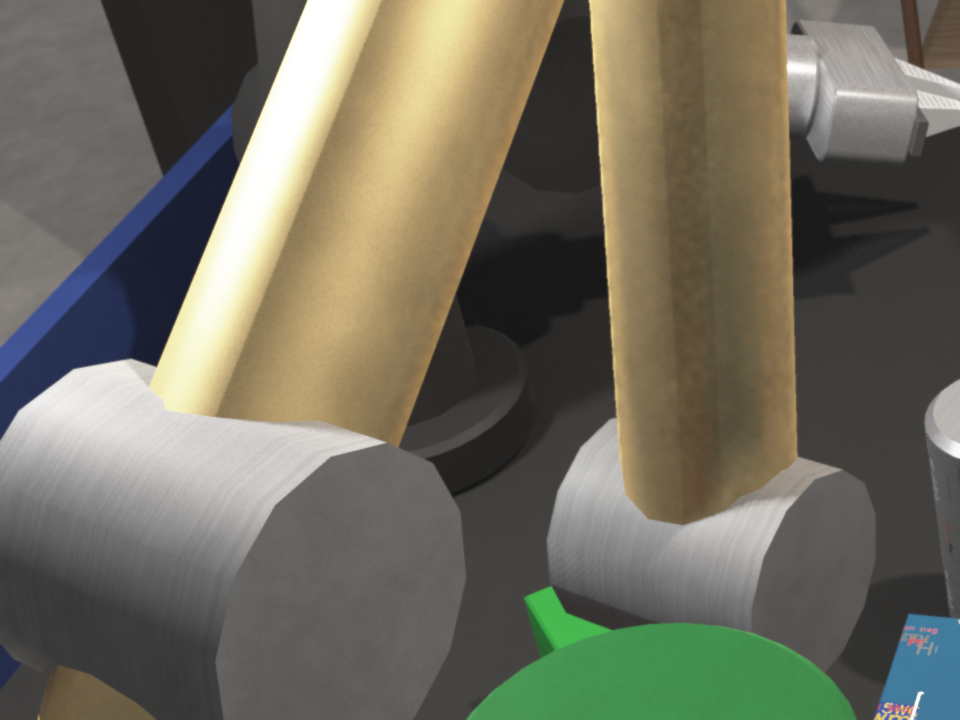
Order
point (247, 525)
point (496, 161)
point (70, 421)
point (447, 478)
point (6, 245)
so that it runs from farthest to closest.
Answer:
point (6, 245), point (447, 478), point (496, 161), point (70, 421), point (247, 525)

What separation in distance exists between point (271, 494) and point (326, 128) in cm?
10.5

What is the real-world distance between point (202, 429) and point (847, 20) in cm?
256.7

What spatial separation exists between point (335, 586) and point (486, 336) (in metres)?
0.709

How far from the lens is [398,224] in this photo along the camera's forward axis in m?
0.533

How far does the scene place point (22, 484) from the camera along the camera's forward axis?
1.708 feet

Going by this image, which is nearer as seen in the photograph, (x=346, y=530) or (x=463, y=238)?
(x=346, y=530)

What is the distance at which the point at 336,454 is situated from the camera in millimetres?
491

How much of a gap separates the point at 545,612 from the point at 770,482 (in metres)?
0.221

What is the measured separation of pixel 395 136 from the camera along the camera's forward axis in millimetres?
536

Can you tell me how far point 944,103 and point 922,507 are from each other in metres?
0.239

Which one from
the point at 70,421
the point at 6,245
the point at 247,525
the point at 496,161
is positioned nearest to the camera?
the point at 247,525

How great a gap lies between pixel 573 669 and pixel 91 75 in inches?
122.43

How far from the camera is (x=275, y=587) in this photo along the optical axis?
484 mm

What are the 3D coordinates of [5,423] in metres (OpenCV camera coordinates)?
(-0.244, 0.033, 1.090)

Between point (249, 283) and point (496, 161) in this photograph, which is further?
point (496, 161)

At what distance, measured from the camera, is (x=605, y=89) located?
71.6cm

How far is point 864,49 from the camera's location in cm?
117.1

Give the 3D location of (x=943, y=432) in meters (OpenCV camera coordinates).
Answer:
(0.198, 0.031, 0.906)

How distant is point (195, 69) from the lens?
2.417 metres

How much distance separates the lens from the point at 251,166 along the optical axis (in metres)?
0.547

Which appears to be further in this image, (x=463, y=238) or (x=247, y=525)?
(x=463, y=238)

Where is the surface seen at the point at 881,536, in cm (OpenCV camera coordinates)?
(19.8, 8.7, 104.5)
